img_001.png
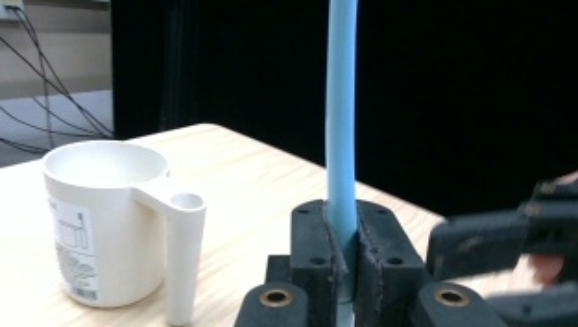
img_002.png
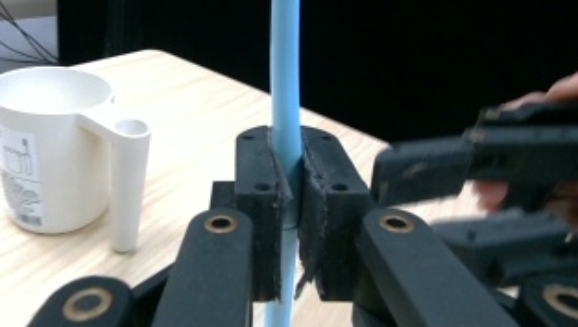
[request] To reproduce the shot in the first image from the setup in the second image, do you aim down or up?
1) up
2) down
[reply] 1
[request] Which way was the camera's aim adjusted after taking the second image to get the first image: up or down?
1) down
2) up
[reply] 2
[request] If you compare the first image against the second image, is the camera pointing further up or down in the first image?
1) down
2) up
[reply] 2
